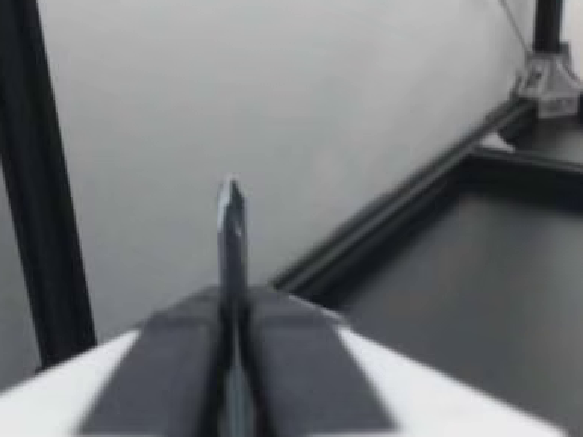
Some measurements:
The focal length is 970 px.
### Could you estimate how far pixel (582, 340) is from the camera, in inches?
about 20.5 in

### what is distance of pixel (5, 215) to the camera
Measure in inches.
about 16.2 in

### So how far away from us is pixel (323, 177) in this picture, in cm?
about 60.7 cm

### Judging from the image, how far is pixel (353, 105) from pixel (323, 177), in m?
about 0.052 m

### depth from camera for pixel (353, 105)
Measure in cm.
about 61.9 cm

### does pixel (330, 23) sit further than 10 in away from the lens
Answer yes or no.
yes

